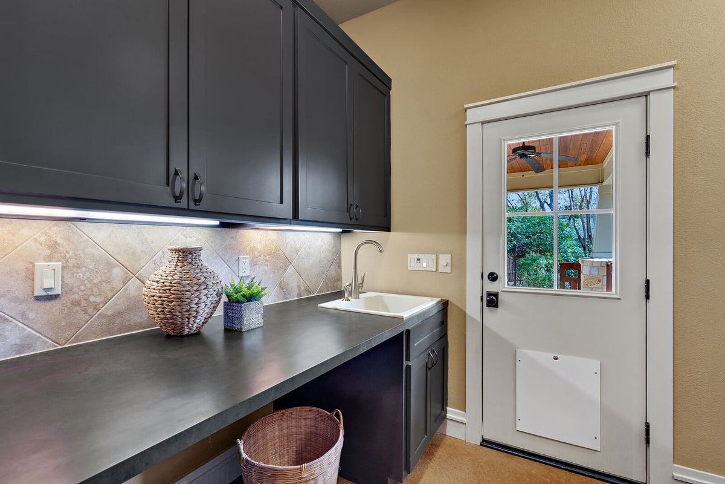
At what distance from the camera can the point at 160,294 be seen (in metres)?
1.19

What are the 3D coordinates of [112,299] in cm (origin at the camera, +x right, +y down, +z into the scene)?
(-93, 21, 125)

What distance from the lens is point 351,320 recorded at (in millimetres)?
1583

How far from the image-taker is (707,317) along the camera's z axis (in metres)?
1.56

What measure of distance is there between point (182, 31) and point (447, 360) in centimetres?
210

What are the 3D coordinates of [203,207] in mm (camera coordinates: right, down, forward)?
(-539, -116, 1148)

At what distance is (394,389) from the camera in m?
1.54

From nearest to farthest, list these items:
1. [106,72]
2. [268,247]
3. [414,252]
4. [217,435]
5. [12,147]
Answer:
[12,147] → [106,72] → [217,435] → [268,247] → [414,252]

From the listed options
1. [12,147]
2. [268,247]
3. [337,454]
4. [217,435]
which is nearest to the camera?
[12,147]

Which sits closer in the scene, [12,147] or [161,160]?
[12,147]

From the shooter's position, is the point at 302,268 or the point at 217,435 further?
the point at 302,268

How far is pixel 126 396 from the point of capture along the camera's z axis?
0.80 metres

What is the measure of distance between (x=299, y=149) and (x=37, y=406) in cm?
120

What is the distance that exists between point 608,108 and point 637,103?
116 mm

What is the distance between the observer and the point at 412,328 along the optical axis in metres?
1.63

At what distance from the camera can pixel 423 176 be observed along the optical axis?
2.26 meters

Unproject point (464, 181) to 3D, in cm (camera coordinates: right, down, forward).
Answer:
(64, -38, 211)

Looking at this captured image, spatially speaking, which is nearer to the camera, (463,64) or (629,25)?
(629,25)

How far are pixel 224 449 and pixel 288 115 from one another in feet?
5.25

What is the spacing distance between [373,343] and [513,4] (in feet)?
6.84

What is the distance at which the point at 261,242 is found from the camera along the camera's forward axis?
1.88m

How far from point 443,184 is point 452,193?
0.09 m

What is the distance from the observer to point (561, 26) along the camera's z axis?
6.13 ft
